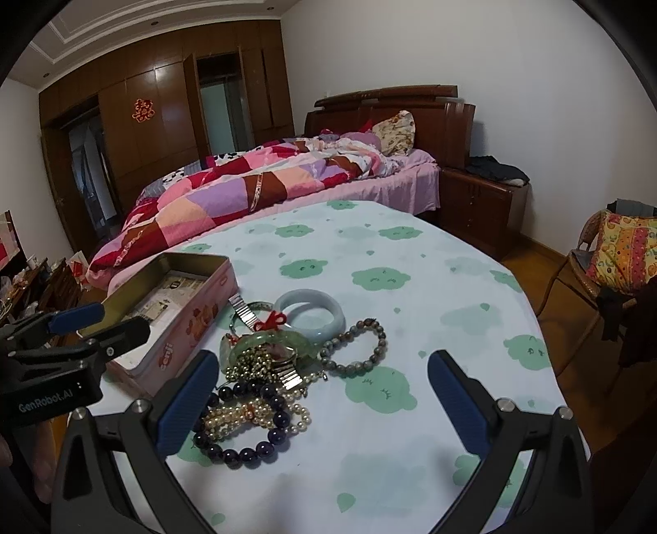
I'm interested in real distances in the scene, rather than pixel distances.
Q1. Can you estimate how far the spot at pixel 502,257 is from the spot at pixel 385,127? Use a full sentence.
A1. Going straight from the spot at pixel 385,127 to the spot at pixel 502,257 covers 1212 millimetres.

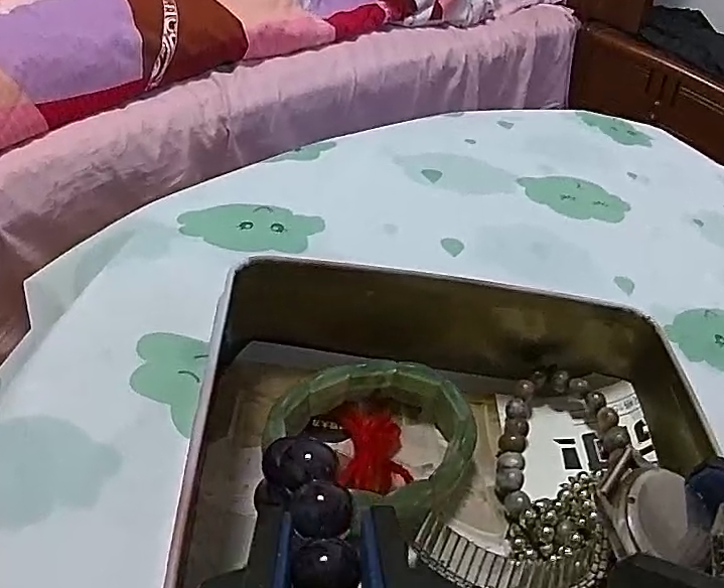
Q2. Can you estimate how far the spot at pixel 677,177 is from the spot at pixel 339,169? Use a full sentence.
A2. Going straight from the spot at pixel 339,169 to the spot at pixel 677,177 covers 238 millimetres.

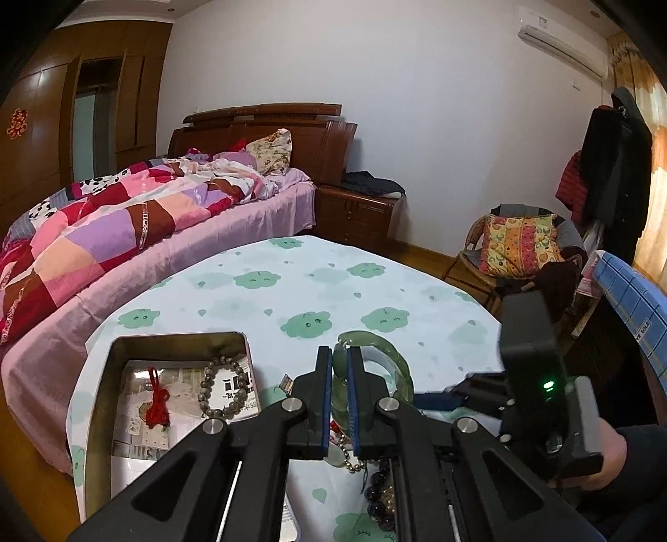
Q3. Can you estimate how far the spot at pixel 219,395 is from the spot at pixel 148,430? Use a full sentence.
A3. Going straight from the spot at pixel 148,430 to the spot at pixel 219,395 covers 82 millimetres.

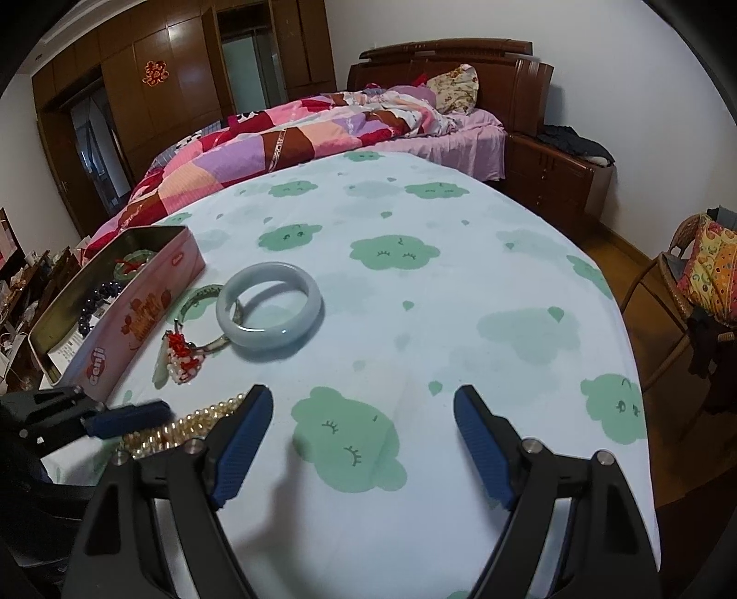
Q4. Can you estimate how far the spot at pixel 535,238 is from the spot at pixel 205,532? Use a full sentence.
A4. Going straight from the spot at pixel 205,532 to the spot at pixel 535,238 covers 270 millimetres.

